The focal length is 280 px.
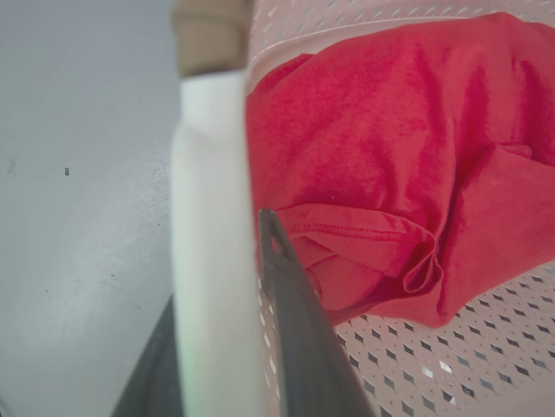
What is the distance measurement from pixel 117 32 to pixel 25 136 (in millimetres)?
188

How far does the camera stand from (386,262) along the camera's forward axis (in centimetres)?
21.1

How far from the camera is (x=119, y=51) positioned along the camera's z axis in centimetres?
35.4

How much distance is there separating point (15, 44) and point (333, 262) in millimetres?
479

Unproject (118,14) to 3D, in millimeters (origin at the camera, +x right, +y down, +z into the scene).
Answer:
(-214, -263, 350)

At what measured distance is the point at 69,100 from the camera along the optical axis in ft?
1.136

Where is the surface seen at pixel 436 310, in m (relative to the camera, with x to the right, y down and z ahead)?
(0.123, 0.079, 0.231)

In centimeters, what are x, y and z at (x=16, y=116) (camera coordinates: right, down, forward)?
(-34.9, -12.4, 33.6)

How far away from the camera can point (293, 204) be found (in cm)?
20.0

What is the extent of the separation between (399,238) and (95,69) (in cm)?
41.5

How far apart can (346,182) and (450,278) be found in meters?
0.110

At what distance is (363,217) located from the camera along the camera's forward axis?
197 mm

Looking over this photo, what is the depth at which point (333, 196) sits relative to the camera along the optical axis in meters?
0.203

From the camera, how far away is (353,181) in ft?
0.662

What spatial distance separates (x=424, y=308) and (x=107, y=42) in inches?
18.53

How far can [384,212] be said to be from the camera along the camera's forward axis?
20.0 cm

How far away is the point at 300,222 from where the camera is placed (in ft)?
0.629

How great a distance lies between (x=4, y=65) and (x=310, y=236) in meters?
0.457
